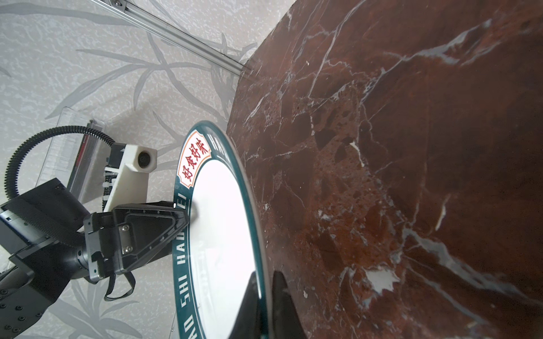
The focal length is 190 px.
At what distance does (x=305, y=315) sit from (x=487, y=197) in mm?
157

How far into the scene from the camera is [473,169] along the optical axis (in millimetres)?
101

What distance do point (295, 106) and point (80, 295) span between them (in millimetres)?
768

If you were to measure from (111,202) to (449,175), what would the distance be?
1.024ft

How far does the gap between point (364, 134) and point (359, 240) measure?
3.28 inches

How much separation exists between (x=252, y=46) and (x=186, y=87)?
0.827 ft

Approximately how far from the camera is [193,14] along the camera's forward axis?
51.9cm

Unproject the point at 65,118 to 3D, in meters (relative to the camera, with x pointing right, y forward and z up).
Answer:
(-0.530, 0.509, 0.133)

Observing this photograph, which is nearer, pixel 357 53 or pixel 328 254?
pixel 328 254

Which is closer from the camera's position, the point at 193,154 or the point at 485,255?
the point at 485,255

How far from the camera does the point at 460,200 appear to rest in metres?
0.103

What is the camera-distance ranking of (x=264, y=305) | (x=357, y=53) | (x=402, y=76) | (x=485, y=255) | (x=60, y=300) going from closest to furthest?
(x=264, y=305) < (x=485, y=255) < (x=402, y=76) < (x=357, y=53) < (x=60, y=300)

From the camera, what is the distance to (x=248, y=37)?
21.50 inches

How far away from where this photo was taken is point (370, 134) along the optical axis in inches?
6.30

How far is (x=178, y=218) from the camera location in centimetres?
20.4

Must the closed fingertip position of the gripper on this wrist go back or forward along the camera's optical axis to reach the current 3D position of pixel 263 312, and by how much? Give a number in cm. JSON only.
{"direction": "back", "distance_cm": 2.5}

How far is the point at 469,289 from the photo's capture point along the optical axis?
3.66 inches

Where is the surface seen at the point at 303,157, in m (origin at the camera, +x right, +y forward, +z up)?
(0.047, 0.233, 0.015)

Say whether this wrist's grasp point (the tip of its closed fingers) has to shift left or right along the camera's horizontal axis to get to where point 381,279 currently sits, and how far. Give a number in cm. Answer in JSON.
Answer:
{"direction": "right", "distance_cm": 8.0}

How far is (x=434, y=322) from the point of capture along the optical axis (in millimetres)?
101

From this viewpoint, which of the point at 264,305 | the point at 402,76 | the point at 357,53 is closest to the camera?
the point at 264,305

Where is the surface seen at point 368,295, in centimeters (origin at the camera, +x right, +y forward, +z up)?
(7.2, 13.2, -8.1)

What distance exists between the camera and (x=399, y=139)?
13.8cm

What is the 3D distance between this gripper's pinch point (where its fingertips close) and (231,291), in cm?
6.8

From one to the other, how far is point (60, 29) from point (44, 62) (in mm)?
91

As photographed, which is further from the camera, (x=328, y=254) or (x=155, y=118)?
(x=155, y=118)

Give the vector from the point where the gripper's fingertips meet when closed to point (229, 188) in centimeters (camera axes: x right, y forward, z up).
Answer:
(-2.7, 5.7, 3.8)
